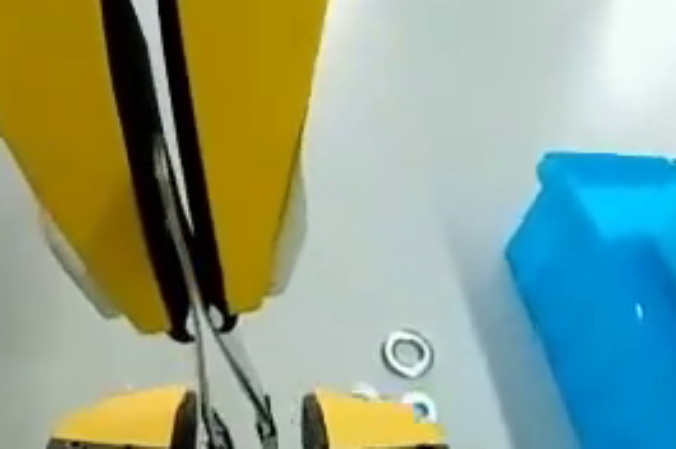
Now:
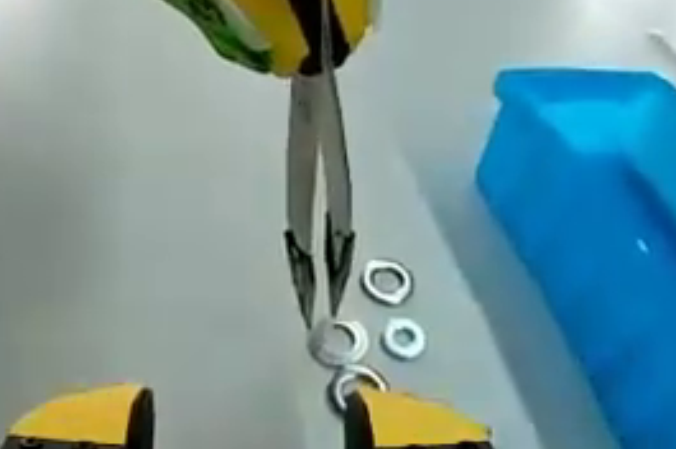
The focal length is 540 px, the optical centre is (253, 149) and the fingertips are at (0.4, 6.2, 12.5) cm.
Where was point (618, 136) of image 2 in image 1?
[648, 223]
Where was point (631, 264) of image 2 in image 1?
[643, 353]
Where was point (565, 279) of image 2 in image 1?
[579, 367]
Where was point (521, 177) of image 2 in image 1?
[551, 259]
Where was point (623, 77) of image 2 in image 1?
[661, 164]
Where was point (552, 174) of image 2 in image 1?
[580, 258]
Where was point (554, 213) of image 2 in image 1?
[578, 298]
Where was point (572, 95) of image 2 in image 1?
[611, 181]
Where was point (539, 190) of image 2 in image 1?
[566, 273]
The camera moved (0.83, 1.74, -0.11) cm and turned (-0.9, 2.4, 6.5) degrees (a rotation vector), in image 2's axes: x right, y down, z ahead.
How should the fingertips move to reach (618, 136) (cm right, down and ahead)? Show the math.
Match in image 1: (648, 223)
Lens distortion: too large to triangulate
Depth by eye ≈ 23.2 cm
Right of the camera ≈ 18.8 cm
Down from the camera ≈ -0.7 cm
From the fingertips = (right, down, depth) − fingertips = (18.8, -0.7, 23.2) − (0.4, 6.2, 12.5) = (18.4, -6.9, 10.7) cm
Would the fingertips close on that exact spot? no
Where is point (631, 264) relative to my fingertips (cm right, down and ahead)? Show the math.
Match in image 1: (643, 353)
Lens distortion: too large to triangulate
Depth by eye ≈ 13.5 cm
Right of the camera ≈ 11.7 cm
Down from the camera ≈ 3.6 cm
From the fingertips = (right, down, depth) − fingertips = (11.7, 3.6, 13.5) − (0.4, 6.2, 12.5) = (11.3, -2.6, 1.0) cm
Would the fingertips close on that exact spot? no
